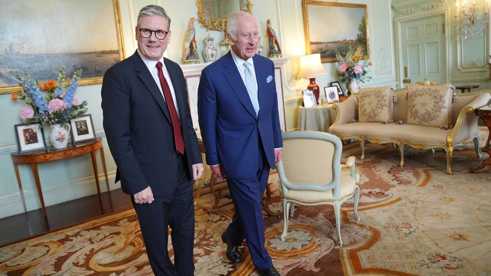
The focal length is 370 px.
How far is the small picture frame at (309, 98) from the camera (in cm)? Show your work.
Edges: (307, 89), (307, 107)
Physical size ≈ 30.3 cm
Apparent size = 107 − 89 = 18 px
Distance = focal length × physical size ÷ apparent size = 370 × 30.3 ÷ 18 = 622.8 cm
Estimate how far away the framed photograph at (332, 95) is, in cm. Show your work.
Edges: (330, 86), (333, 103)
Physical size ≈ 31.0 cm
Apparent size = √((333 − 330)² + (103 − 86)²) = 17 px
Distance = focal length × physical size ÷ apparent size = 370 × 31.0 ÷ 17 = 674.7 cm
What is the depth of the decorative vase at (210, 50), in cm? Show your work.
Edges: (206, 37), (212, 61)
Physical size ≈ 36.2 cm
Apparent size = √((212 − 206)² + (61 − 37)²) = 25 px
Distance = focal length × physical size ÷ apparent size = 370 × 36.2 ÷ 25 = 535.8 cm
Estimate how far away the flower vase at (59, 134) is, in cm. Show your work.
Edges: (59, 124), (59, 149)
Physical size ≈ 28.0 cm
Apparent size = 149 − 124 = 25 px
Distance = focal length × physical size ÷ apparent size = 370 × 28.0 ÷ 25 = 414.4 cm
